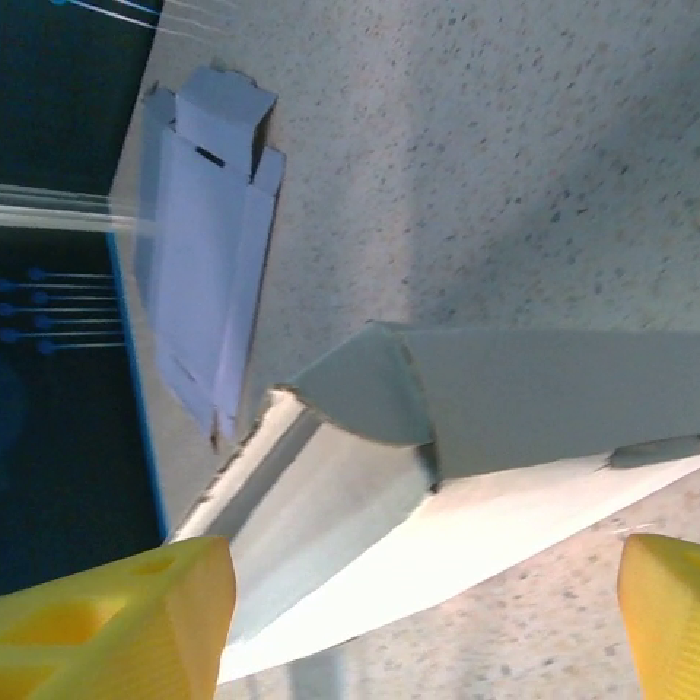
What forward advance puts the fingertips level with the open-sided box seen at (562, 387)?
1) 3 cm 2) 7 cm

1

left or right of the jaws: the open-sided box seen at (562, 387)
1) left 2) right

2

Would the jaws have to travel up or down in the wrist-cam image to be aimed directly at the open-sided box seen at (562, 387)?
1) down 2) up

2

